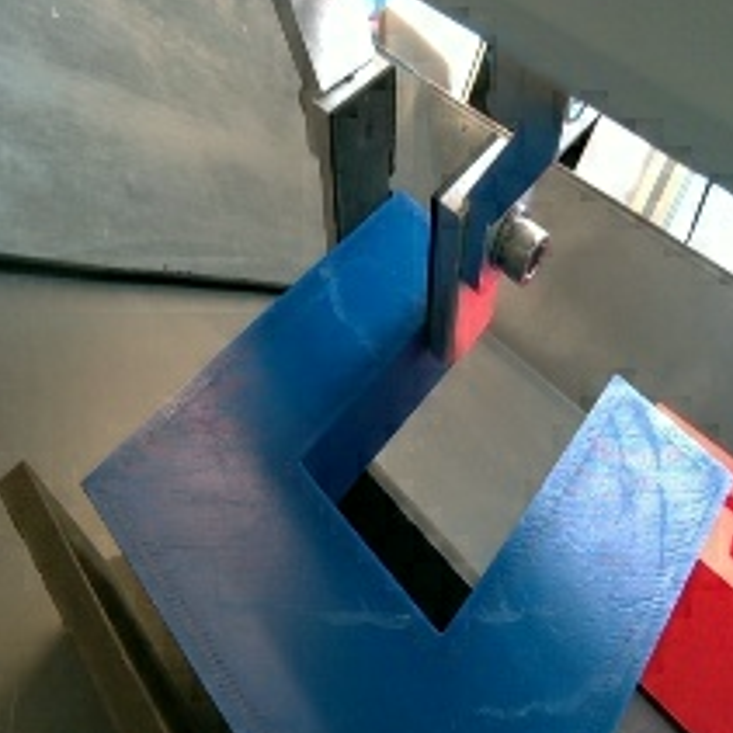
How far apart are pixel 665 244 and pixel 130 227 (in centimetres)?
45.9

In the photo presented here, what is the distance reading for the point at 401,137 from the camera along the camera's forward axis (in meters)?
0.564

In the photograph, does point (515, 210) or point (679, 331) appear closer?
point (515, 210)

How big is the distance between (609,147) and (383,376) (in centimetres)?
51.5

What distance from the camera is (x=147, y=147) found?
0.313m

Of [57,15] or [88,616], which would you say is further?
[57,15]

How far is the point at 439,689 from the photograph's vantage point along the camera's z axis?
0.435 feet

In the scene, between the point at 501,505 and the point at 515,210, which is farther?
the point at 501,505

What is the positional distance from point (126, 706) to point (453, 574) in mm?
81

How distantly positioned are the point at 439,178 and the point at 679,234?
25.5 cm

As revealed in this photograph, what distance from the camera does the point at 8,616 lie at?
13.4cm

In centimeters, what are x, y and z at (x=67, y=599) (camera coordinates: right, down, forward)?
(-5.7, 3.3, 10.2)

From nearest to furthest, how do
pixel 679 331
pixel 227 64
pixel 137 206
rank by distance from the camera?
pixel 137 206
pixel 227 64
pixel 679 331

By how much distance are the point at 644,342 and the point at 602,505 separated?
40.0cm

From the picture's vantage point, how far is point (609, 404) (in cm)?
17.4

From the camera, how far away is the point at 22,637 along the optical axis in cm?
13.1

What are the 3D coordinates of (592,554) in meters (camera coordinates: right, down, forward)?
(0.063, 0.039, 0.148)

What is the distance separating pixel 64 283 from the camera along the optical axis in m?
0.263

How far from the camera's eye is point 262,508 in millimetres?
156

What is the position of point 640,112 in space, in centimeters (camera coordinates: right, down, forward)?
(4.6, -3.2, 9.1)

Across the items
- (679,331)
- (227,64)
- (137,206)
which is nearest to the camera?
(137,206)

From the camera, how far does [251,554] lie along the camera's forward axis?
0.489ft

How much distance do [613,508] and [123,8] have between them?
326mm
